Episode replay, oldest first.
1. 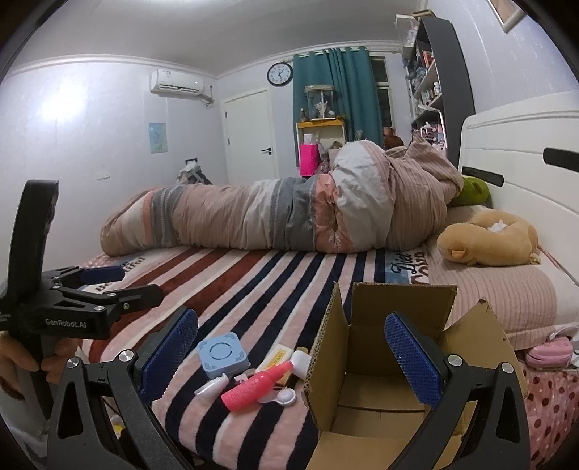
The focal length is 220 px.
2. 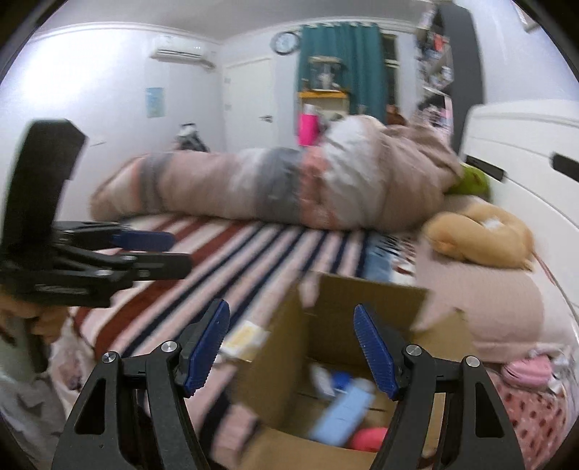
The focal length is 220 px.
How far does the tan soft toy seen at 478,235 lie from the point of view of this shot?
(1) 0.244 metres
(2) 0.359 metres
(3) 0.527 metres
2
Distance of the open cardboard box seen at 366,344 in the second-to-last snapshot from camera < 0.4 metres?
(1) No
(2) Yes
2
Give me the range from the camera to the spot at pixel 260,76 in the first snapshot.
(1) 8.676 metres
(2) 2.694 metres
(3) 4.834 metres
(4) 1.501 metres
2
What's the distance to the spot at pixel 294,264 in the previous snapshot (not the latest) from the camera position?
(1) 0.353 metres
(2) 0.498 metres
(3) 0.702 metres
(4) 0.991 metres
3
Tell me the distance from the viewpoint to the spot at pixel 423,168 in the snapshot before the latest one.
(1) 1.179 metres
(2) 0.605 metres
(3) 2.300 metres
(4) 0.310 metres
2
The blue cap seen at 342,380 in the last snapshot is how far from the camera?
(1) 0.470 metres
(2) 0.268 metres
2
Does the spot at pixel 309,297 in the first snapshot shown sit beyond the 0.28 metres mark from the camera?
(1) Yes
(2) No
1
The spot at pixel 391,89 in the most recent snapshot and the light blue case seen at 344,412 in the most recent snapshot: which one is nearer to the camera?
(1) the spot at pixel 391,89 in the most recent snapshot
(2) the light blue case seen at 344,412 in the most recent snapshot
2
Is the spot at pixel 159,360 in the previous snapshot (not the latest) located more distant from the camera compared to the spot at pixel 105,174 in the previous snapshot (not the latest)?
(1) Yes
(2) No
2
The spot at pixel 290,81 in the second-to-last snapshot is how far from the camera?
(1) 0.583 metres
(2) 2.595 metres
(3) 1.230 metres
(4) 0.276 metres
2
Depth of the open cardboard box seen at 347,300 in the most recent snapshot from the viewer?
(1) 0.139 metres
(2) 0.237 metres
2
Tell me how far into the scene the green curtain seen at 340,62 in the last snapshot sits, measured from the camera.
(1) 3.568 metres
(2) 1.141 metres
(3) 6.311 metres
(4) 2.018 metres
4
